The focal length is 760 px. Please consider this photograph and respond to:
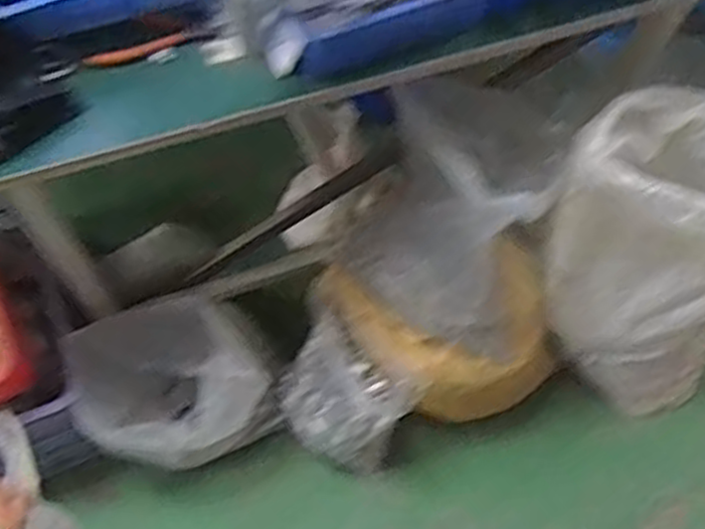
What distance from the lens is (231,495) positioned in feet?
4.393

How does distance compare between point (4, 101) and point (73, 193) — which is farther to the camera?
point (73, 193)

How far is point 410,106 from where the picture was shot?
122.8 cm

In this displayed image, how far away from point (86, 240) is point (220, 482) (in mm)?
538

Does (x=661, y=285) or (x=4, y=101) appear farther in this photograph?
(x=661, y=285)

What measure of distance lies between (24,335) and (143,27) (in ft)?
1.829

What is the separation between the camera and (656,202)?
3.324 ft

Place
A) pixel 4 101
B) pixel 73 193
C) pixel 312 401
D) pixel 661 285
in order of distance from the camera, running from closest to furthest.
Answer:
pixel 4 101 < pixel 661 285 < pixel 312 401 < pixel 73 193

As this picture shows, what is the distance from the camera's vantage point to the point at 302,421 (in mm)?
1284

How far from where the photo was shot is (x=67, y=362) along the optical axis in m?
1.143

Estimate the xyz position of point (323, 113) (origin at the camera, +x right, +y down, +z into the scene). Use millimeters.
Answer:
(-55, -283, 1449)

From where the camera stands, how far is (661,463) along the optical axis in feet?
4.557

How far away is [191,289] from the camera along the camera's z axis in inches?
52.89

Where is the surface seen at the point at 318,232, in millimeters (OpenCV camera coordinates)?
(-63, -59, 1422)

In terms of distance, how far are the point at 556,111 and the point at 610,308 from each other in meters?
0.537

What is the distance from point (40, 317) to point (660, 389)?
1.106 m

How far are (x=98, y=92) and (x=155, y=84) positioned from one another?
61 mm

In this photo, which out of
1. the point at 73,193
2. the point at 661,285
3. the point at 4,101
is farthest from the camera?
the point at 73,193

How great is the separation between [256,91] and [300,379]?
0.586 m

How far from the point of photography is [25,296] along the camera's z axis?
126.9cm

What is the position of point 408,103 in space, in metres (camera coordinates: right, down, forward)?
(0.088, -0.255, 1.224)

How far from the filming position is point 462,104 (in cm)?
123.4

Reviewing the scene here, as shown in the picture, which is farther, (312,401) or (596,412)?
(596,412)
